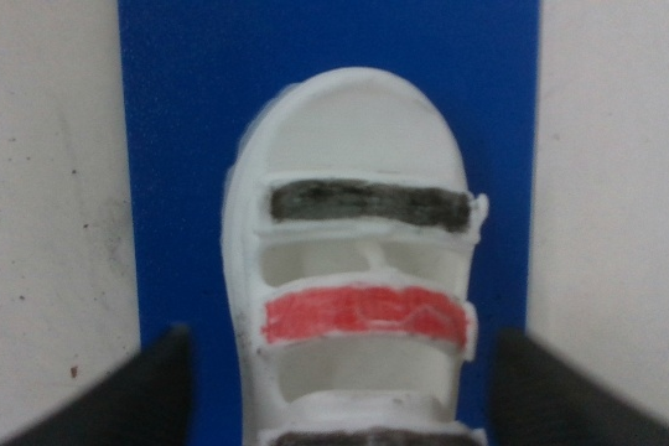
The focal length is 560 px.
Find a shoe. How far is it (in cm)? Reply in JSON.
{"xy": [353, 212], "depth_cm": 11.0}
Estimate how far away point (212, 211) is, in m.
0.14
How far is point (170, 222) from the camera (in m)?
0.14
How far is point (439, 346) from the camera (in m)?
0.11
